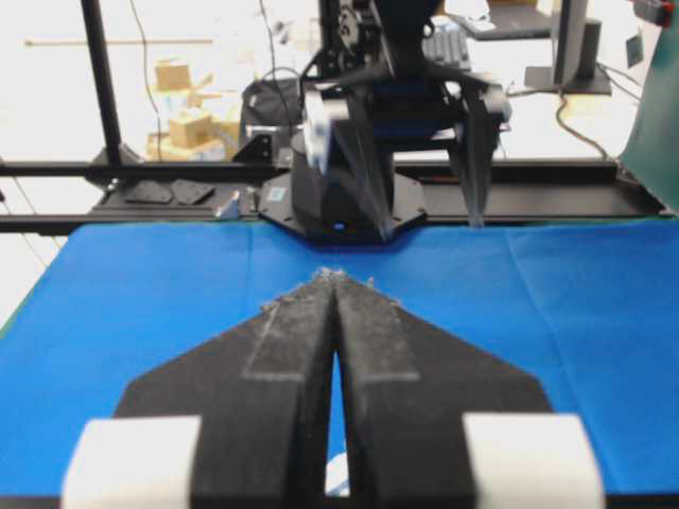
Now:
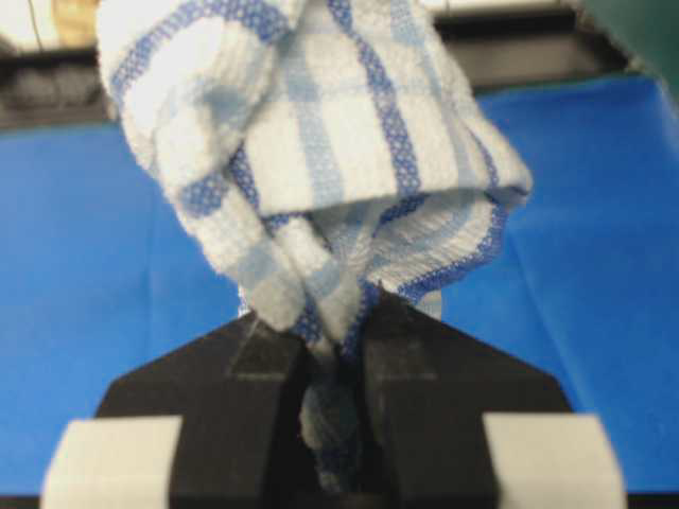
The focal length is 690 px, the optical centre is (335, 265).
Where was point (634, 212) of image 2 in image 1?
[664, 329]
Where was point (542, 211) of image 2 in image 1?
[582, 321]
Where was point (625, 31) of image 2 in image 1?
[661, 182]
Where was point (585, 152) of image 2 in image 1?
[622, 277]
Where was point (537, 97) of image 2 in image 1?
[581, 230]
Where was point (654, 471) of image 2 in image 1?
out of view
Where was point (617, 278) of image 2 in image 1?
[646, 379]
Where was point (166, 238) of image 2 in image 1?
[256, 312]
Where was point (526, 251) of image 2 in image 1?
[566, 351]
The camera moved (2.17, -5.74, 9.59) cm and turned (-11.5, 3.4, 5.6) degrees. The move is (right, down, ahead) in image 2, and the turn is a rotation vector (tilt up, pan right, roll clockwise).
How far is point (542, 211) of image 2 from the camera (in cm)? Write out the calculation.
Match in image 1: (582, 321)
Lens distortion: small
Without the rotation = (582, 321) rotated by (11.5, -3.4, -5.6) degrees = (536, 160)
Parallax in y = 160 - 211 = -51 px
Pixels from centre = 160 - 265 = -105 px
Depth = (focal length * move down - pixels from centre * move ahead) / parallax = (690 * (-5.74) - (-105) * 9.59) / (-51) = (-3960.6 - (-1006.95)) / (-51) = -2953.65 / (-51) = 57.9 cm
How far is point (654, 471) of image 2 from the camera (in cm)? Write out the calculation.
Match in image 1: out of view, so can't triangulate
Depth: about 40.1 cm
